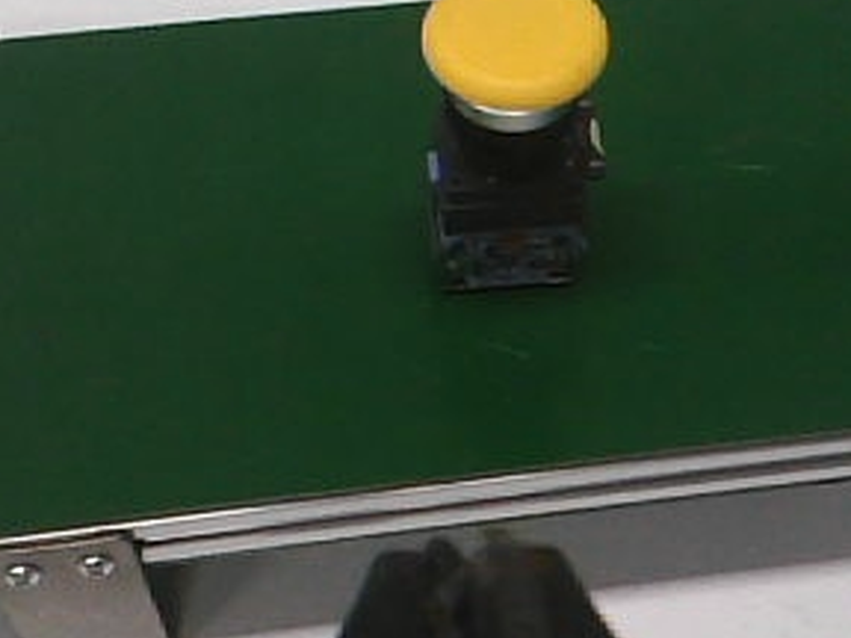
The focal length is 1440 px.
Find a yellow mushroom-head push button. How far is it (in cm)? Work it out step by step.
Position in the image: (512, 36)
Edge pixels: (438, 127), (598, 127)
Apparent size = 598 - 438 = 160 px
True size ≈ 3.3 cm
Distance = focal length × true size / apparent size = 1440 × 3.3 / 160 = 29.7 cm
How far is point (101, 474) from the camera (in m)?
0.320
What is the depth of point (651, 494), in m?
0.335
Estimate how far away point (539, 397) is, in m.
0.331
